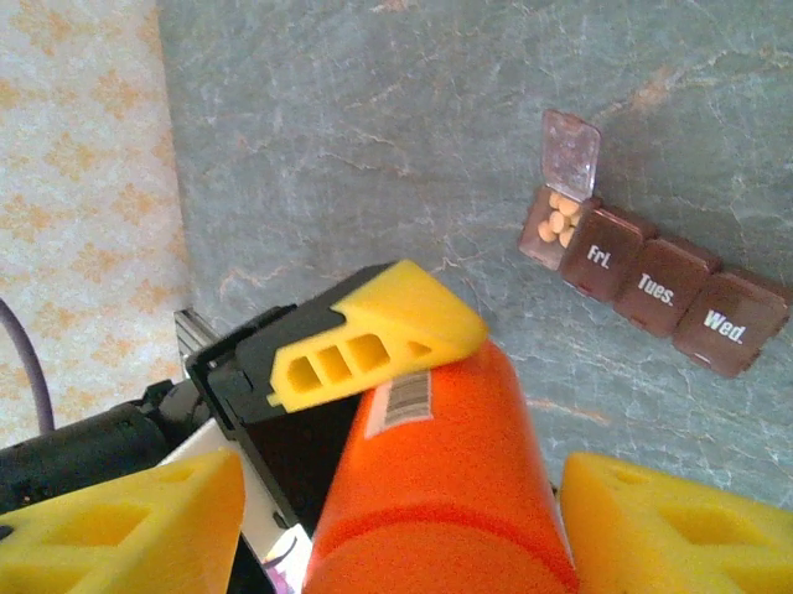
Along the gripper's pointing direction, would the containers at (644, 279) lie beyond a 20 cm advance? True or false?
false

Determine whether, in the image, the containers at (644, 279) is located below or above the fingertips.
above

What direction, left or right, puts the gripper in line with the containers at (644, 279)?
right

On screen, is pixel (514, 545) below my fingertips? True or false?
true

